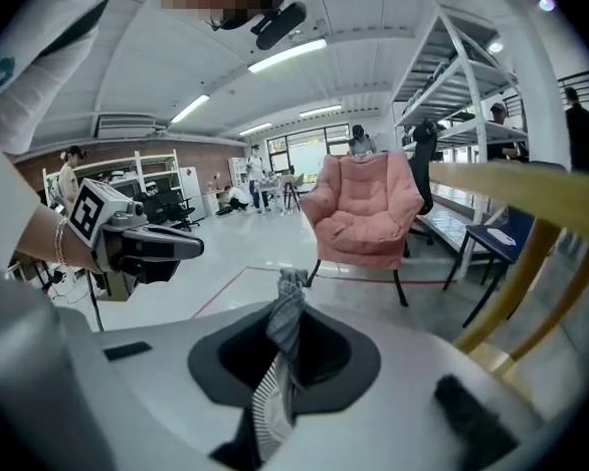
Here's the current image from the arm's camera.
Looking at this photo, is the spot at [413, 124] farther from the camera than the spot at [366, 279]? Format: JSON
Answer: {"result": true}
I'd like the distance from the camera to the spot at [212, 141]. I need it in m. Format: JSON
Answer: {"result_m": 4.24}
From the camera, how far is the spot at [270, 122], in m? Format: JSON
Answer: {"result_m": 4.25}
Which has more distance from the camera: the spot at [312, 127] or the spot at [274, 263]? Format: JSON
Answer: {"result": "spot at [312, 127]"}
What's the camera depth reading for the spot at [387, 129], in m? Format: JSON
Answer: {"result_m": 4.04}
